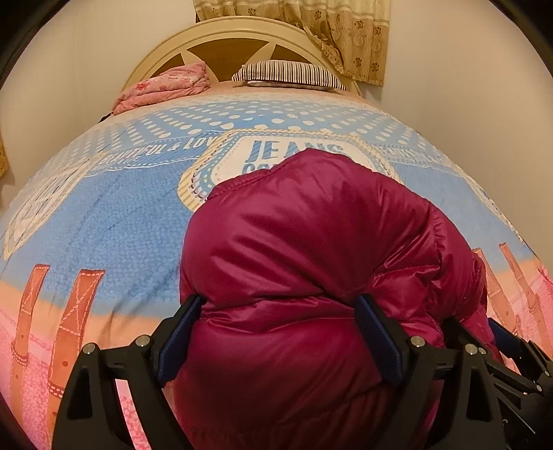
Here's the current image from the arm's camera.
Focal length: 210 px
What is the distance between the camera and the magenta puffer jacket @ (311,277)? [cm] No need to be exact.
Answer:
9 cm
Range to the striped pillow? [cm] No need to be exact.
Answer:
93 cm
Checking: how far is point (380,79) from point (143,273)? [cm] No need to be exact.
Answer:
181 cm
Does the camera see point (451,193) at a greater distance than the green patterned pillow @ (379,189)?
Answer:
The camera can't see the green patterned pillow from here.
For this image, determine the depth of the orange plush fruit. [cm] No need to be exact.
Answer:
No orange plush fruit in view, so I can't say.
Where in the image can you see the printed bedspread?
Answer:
(114,222)
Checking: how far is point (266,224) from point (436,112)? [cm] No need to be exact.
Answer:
189 cm
